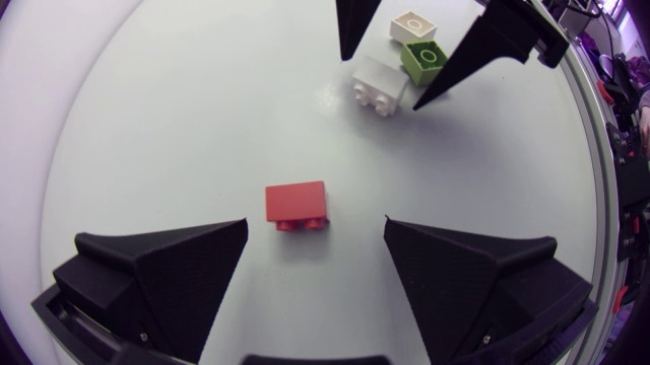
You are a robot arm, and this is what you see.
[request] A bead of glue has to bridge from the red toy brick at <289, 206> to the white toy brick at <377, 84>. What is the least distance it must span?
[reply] 6.0 centimetres
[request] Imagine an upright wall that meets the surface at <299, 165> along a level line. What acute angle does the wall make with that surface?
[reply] 90°
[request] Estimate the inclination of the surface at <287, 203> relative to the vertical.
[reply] 88°
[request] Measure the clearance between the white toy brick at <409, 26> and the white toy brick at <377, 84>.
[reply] 5.9 centimetres
